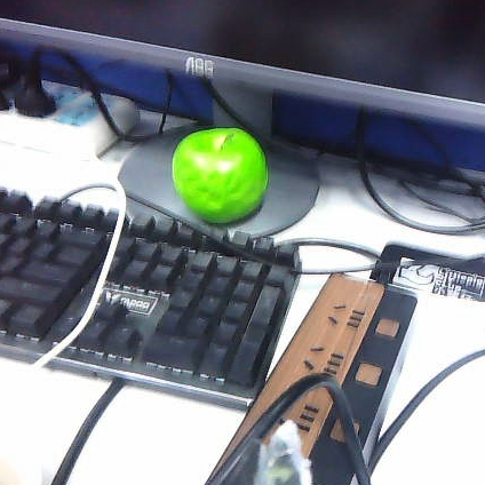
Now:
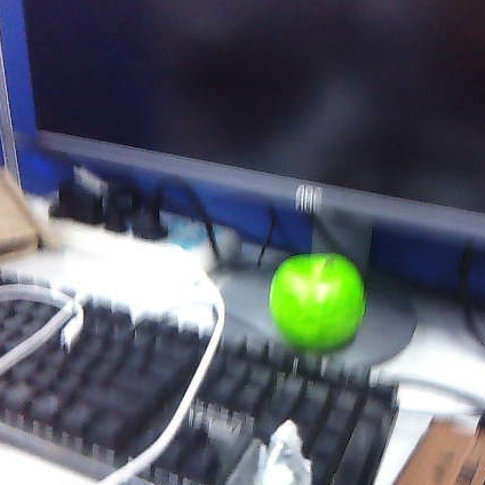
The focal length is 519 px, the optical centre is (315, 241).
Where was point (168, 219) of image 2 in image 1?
[53, 91]
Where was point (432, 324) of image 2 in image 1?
[334, 186]
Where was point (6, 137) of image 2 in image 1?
out of view
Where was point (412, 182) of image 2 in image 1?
[303, 53]
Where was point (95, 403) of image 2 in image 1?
[10, 296]
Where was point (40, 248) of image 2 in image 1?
out of view
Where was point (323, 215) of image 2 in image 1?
[219, 85]
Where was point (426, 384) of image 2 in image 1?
[326, 244]
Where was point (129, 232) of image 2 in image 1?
[13, 110]
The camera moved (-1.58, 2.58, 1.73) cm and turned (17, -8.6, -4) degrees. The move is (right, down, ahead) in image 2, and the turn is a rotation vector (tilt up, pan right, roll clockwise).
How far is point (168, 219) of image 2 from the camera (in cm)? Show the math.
In image 1: (53, 91)
Lens distortion: small
Corrected for the turn = (53, 91) rotated by (-17, 8.6, 4) degrees = (158, 240)
Parallax in y = 240 - 219 = 21 px
Pixels from centre = 240 - 241 = -1 px
Depth = (focal length * move down - pixels from centre * move ahead) / parallax = (519 * 2.58 - (-1) * 1.73) / 21 = (1339.02 - (-1.73)) / 21 = 1340.75 / 21 = 63.8 cm
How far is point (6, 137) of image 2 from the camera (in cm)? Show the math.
In image 1: out of view, so can't triangulate
Depth by eye: about 75.8 cm
